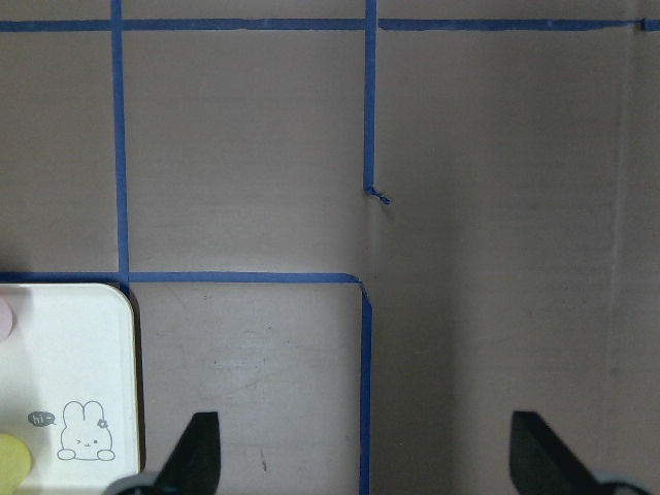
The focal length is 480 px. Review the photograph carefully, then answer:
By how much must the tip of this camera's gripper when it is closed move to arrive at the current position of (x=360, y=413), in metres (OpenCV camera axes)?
(0.014, 0.109, 0.320)

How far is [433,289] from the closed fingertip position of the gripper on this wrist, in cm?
32.1

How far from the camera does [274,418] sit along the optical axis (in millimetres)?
482

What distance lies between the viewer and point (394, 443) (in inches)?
19.01

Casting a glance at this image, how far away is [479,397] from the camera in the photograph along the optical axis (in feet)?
1.57

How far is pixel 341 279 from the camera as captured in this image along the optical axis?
46.9 cm

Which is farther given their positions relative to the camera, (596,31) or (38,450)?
(38,450)

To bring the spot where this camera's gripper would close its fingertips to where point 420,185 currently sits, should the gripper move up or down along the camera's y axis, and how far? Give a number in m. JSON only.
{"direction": "up", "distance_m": 0.118}

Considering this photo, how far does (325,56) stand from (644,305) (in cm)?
39.5

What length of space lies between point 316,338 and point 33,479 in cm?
32.6

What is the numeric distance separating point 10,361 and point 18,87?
27.0cm

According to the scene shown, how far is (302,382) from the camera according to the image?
478 mm

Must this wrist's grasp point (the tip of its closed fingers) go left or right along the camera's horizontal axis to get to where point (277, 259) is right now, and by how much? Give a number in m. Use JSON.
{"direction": "left", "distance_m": 0.067}

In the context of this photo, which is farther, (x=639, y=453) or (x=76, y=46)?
(x=639, y=453)

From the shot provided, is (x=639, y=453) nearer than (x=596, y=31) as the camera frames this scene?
No

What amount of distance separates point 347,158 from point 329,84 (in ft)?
0.24

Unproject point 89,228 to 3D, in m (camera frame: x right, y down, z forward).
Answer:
(-0.240, -0.018, 0.466)

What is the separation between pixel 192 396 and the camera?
48.0 cm

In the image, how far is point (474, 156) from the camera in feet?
1.50

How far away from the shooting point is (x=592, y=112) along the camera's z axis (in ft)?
1.49

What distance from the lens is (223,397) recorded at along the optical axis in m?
0.48

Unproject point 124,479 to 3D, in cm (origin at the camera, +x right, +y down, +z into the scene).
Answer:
(-21.4, 23.7, 48.4)

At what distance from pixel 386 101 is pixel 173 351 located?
321mm

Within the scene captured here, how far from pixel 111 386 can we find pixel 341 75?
380 millimetres

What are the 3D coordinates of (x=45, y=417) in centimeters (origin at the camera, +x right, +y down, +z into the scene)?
(-29.2, 17.3, 48.1)
